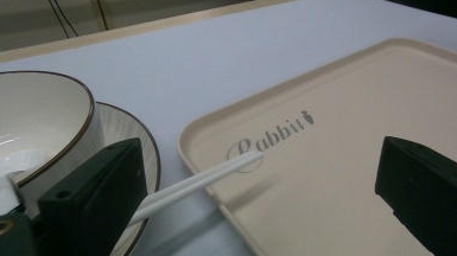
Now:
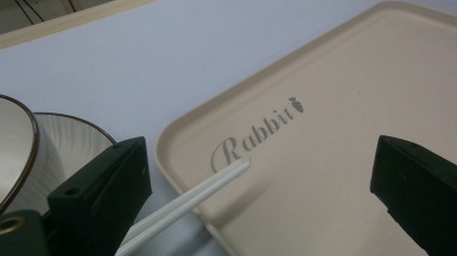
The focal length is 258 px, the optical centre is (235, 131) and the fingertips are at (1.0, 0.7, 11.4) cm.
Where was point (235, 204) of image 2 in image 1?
[246, 192]
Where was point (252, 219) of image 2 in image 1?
[261, 208]
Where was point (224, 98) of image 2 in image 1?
[242, 106]
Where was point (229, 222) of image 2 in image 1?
[241, 207]
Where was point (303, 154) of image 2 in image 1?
[311, 158]
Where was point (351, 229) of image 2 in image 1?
[354, 225]
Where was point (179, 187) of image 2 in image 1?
[197, 172]
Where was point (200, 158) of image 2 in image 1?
[216, 153]
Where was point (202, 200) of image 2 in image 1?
[215, 180]
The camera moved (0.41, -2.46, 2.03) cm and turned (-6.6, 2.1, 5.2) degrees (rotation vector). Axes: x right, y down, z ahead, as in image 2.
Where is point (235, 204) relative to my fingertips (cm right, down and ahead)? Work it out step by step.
In image 1: (246, 192)
Lens distortion: small
Corrected for the turn = (246, 192) rotated by (6.6, -2.1, -5.2) degrees = (240, 161)
Disparity in y = 161 - 204 = -43 px
Pixels from centre = 161 - 131 = 30 px
Depth = (focal length · move down - pixels from centre · move ahead) / disparity = (258 · (-2.46) - 30 · 2.03) / (-43) = (-634.68 - 60.9) / (-43) = -695.58 / (-43) = 16.2 cm
Right of the camera = (x - centre x) · depth / focal length = (235 - 235) · 16.2 / 258 = 0.0 cm
Down from the camera = (y - centre y) · depth / focal length = (204 - 131) · 16.2 / 258 = 4.6 cm
From the fingertips = (right, down, depth) - fingertips = (0.0, 4.6, 16.2) - (1.0, 0.7, 11.4) = (-1.0, 3.9, 4.8) cm
Between the fingers? no
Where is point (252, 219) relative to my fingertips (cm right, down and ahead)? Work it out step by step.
In image 1: (261, 208)
Lens distortion: small
Corrected for the turn = (261, 208) rotated by (6.6, -2.1, -5.2) degrees = (256, 174)
Disparity in y = 174 - 219 = -45 px
Pixels from centre = 174 - 131 = 43 px
Depth = (focal length · move down - pixels from centre · move ahead) / disparity = (258 · (-2.46) - 43 · 2.03) / (-45) = (-634.68 - 87.29) / (-45) = -721.97 / (-45) = 16.0 cm
Right of the camera = (x - centre x) · depth / focal length = (252 - 235) · 16.0 / 258 = 1.1 cm
Down from the camera = (y - centre y) · depth / focal length = (219 - 131) · 16.0 / 258 = 5.5 cm
From the fingertips = (right, down, depth) - fingertips = (1.1, 5.5, 16.0) - (1.0, 0.7, 11.4) = (0.1, 4.8, 4.6) cm
Between the fingers? no
